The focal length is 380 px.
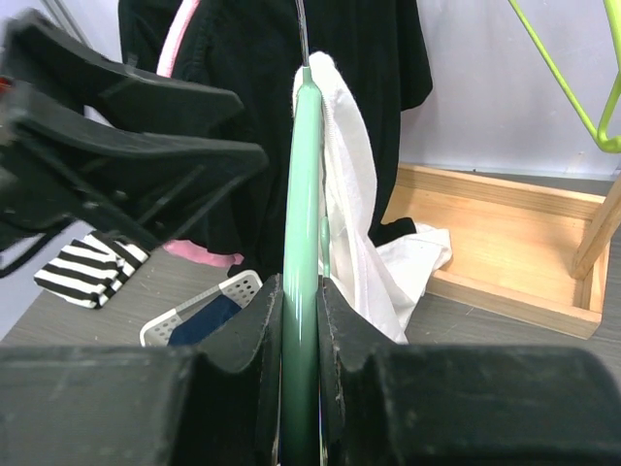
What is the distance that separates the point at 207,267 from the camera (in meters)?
0.770

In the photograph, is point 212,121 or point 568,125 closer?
point 212,121

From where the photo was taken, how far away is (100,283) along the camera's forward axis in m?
0.778

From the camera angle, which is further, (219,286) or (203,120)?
(219,286)

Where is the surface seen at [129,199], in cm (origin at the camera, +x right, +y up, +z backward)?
(-9.2, 2.0, -19.8)

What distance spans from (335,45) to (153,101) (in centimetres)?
31.8

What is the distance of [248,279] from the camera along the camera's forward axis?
634mm

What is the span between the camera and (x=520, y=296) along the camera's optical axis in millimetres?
540

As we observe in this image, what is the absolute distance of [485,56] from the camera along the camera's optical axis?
2.059 feet

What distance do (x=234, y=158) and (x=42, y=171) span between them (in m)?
0.089

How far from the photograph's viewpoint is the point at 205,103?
245 mm

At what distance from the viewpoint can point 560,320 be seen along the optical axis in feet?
1.726

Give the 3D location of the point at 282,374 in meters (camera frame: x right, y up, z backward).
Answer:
(-0.007, -0.041, -0.113)

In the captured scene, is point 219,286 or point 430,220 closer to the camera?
point 219,286

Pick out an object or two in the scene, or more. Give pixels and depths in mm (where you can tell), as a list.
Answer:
- wooden box [506,229]: 668 mm
- t-shirt [354,189]

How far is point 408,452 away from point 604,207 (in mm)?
598

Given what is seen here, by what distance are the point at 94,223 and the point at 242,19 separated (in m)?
0.276

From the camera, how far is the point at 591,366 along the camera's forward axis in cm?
3.3
